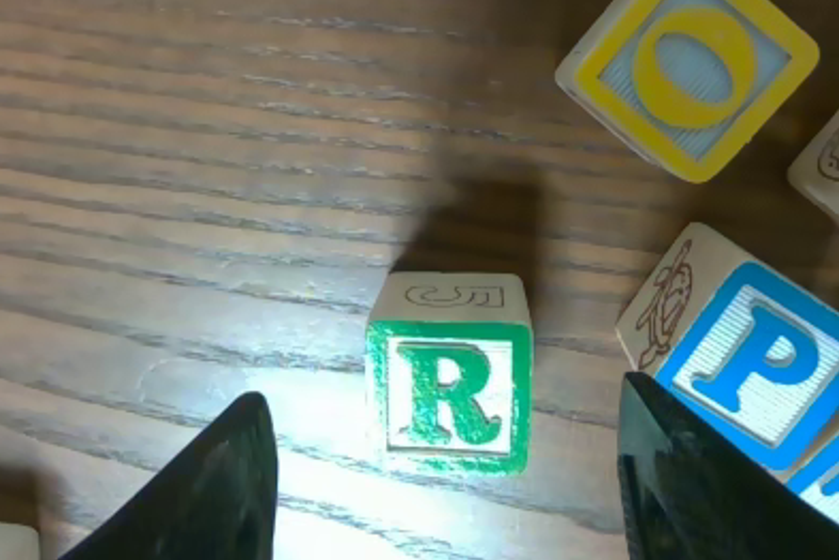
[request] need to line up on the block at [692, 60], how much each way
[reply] 43 mm to the right / 43 mm up
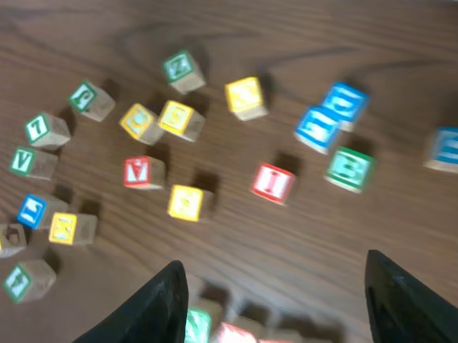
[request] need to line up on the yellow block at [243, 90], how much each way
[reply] 24 mm to the left / 16 mm up
